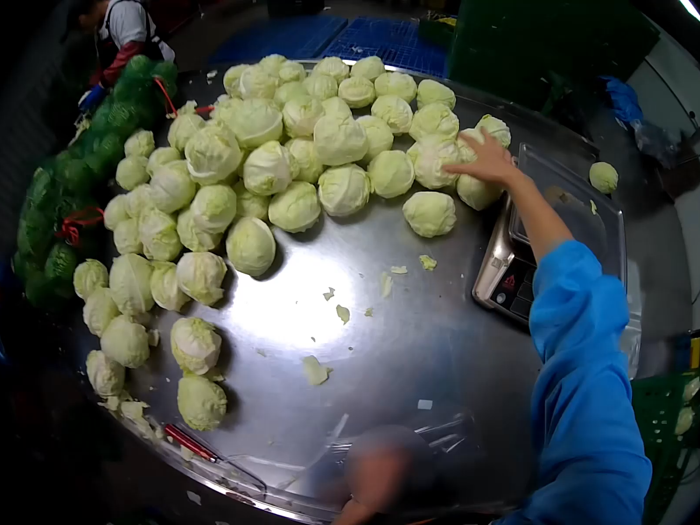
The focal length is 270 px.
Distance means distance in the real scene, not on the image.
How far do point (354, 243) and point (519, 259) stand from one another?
1.006 ft

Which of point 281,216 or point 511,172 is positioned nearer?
point 511,172

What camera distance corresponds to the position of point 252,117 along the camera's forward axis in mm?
398

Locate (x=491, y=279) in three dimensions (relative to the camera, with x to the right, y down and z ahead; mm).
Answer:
(247, 30, 426)

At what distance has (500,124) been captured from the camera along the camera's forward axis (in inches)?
20.02

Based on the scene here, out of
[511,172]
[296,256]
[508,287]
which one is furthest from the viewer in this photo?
[296,256]

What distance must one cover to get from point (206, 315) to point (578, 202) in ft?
2.63

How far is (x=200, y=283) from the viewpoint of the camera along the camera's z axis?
420 mm

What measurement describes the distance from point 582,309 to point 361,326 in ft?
1.17

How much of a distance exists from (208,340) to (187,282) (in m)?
0.11

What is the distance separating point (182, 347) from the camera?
37.1 cm

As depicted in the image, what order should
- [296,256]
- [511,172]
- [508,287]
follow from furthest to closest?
[296,256] → [508,287] → [511,172]

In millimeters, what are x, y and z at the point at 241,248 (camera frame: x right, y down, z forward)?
(-180, -22, 421)

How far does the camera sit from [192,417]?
0.34 metres

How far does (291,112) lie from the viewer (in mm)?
429

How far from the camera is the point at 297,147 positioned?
1.552ft

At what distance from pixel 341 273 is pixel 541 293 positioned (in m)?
0.34

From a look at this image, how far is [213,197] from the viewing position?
37.8 centimetres

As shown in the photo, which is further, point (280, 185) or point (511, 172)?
point (280, 185)

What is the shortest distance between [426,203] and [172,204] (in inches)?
17.92

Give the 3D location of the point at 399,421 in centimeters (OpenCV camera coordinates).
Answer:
(8.0, 27.8, 40.7)

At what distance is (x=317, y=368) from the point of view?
437mm

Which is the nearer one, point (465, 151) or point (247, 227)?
point (247, 227)
